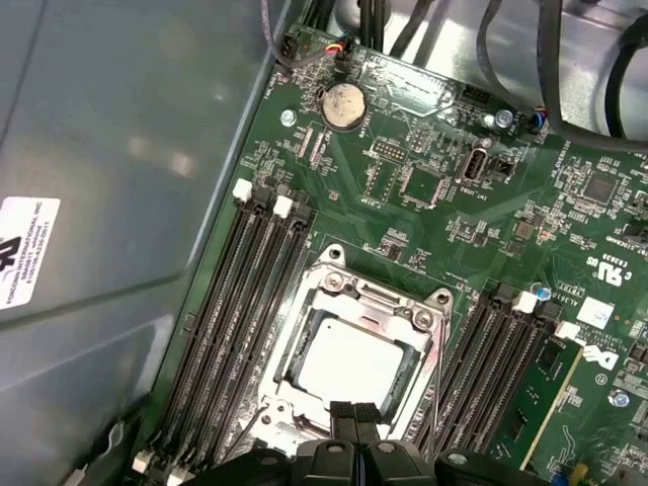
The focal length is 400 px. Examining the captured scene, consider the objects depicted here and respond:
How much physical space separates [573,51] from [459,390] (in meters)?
0.173

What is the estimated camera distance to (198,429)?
21.1cm

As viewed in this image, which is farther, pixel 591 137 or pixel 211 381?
pixel 211 381

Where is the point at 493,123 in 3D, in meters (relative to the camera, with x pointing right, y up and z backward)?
(0.078, 0.058, -0.184)

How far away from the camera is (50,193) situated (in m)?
0.099

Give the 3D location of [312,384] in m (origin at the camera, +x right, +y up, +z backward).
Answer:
(-0.006, -0.066, -0.196)

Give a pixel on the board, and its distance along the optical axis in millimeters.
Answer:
(434,228), 190 millimeters

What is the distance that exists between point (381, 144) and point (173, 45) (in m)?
0.102

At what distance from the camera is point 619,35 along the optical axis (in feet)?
0.613

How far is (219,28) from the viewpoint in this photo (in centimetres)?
14.2

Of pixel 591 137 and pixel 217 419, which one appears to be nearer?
pixel 591 137

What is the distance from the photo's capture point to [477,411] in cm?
19.1

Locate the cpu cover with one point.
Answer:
(379, 303)

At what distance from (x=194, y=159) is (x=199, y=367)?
0.108 meters

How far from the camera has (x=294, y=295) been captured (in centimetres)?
20.0

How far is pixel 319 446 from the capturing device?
0.352 ft

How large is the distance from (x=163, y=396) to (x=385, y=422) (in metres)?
0.118

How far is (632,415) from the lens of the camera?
0.185 meters

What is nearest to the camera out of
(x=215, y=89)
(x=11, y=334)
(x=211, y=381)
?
(x=11, y=334)
